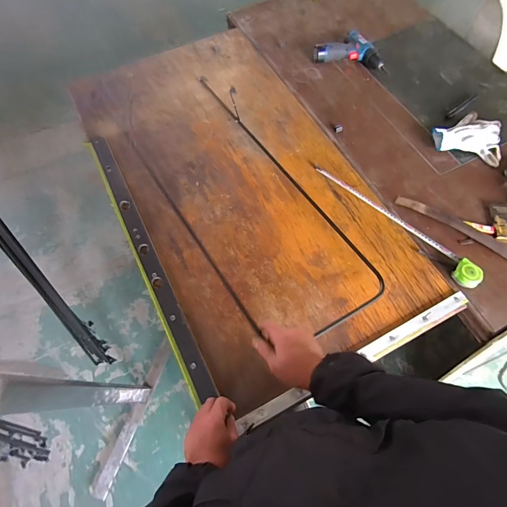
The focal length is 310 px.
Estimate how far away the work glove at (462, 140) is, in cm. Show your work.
Endpoints: (431, 131), (500, 152)
Actual span ~ 21.5 cm
Apparent span = sqrt((500 - 431)**2 + (152 - 131)**2) = 72 px
Depth = focal length * actual span / apparent span = 310 * 21.5 / 72 = 92.6 cm
